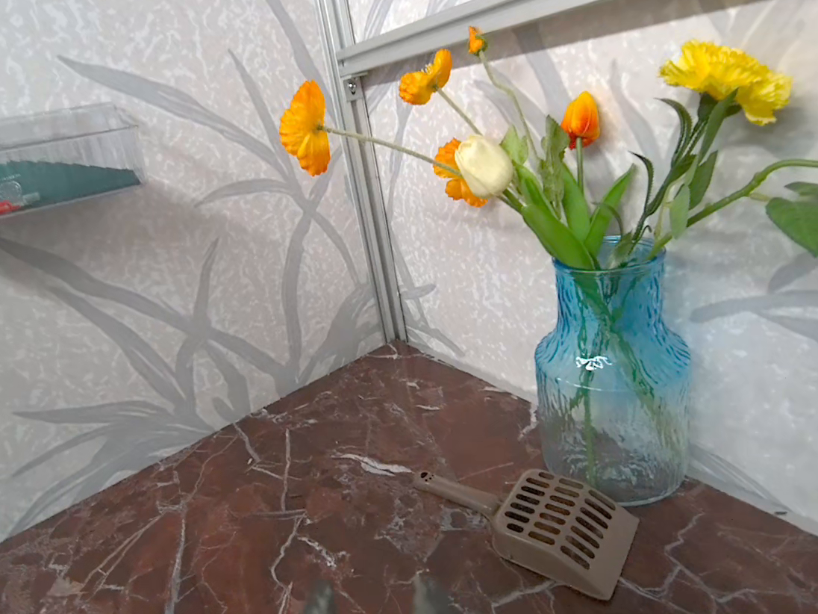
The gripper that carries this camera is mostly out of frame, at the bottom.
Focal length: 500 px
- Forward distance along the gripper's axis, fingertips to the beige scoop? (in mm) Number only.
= 219
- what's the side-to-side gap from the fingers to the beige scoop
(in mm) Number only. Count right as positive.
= +148
